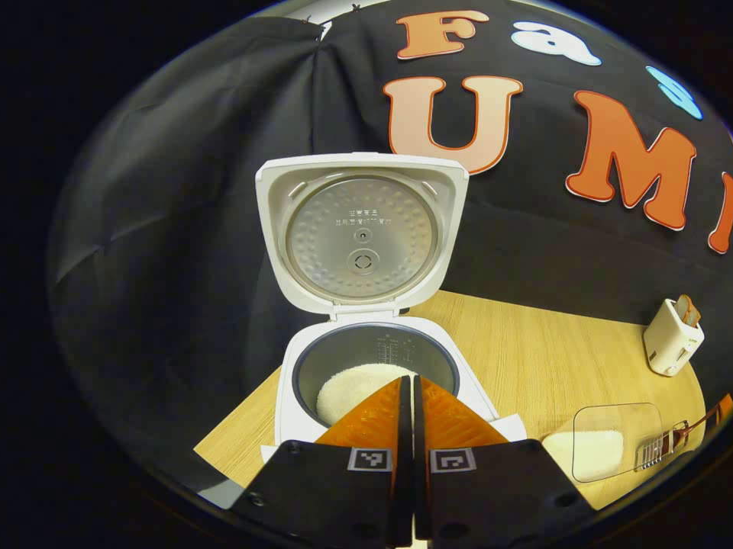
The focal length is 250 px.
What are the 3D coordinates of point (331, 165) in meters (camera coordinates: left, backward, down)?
(0.041, -0.234, -0.130)

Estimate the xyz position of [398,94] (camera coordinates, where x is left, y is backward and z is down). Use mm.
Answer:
(-50, -454, -513)

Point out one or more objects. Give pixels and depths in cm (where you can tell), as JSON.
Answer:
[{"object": "wire chopstick holder", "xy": [653, 453]}, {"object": "white rice cooker", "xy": [372, 358], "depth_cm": 36.7}, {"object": "pale wooden table", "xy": [532, 366], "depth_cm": 38.9}]

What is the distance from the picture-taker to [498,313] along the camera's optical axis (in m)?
0.577

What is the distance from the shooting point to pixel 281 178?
0.783 ft

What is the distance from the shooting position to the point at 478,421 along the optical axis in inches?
3.27

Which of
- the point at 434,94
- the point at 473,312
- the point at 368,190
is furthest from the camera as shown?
the point at 473,312

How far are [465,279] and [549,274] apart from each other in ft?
0.762

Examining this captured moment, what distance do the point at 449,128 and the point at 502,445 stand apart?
0.598m

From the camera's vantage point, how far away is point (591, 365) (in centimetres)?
33.0

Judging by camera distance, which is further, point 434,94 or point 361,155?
point 434,94

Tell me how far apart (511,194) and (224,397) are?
3.526ft

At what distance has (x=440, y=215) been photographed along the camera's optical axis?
0.283 metres

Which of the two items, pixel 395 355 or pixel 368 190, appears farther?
pixel 395 355

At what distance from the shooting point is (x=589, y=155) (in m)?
0.277

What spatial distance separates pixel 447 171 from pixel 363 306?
244 millimetres

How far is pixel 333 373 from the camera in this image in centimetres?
34.9

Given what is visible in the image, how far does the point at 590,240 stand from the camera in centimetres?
37.0
